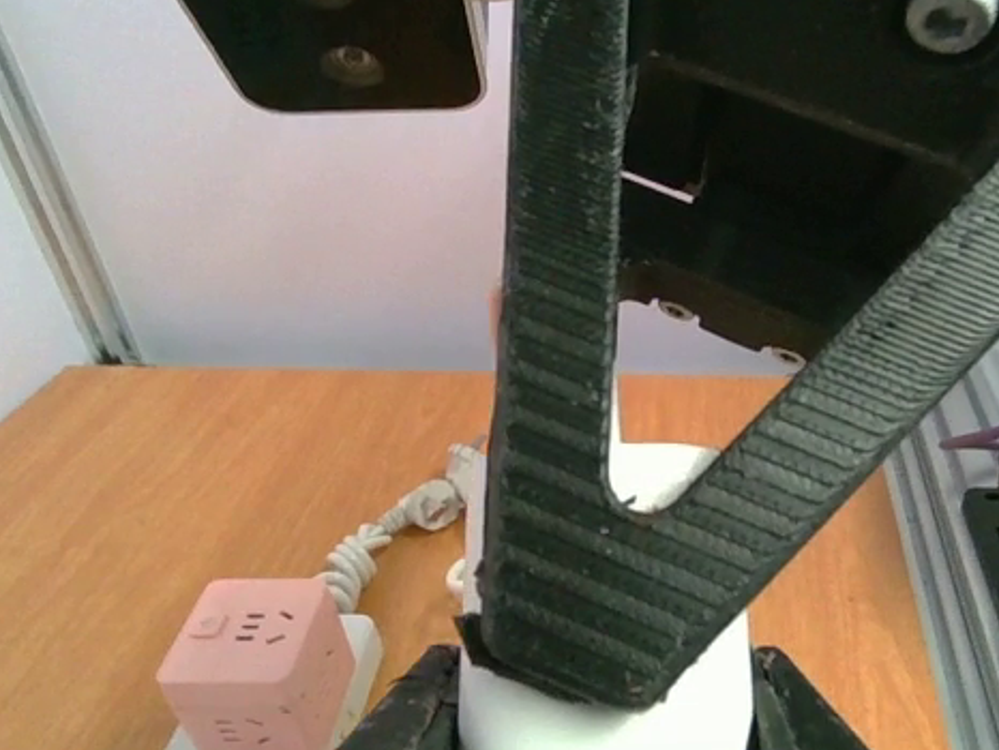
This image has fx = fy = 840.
If the image were mistakenly rotated 180 degrees, which side of centre would the pink cube at (x=254, y=673) land on, left or right?
Right
Between saying the pink cube at (x=254, y=673) is on the photo's right and saying it is on the photo's left, which is accurate, the first or the second?
The second
